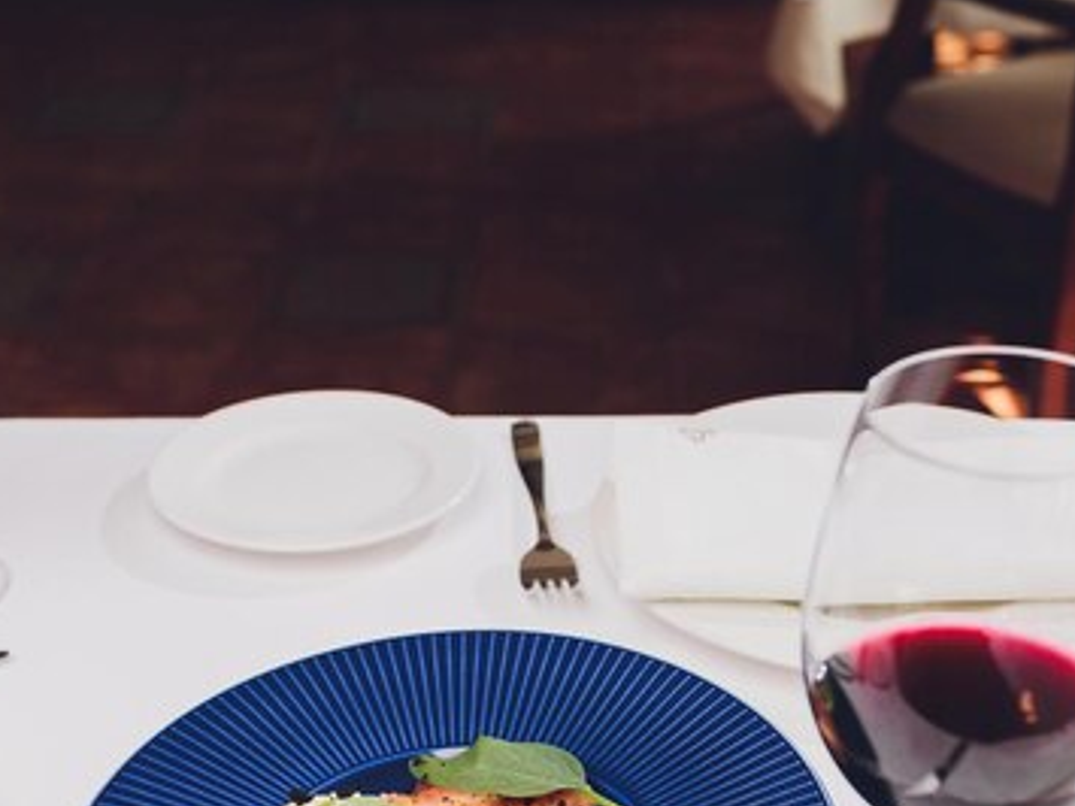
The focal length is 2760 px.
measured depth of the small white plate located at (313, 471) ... 131.8cm
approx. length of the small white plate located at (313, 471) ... 15.5cm
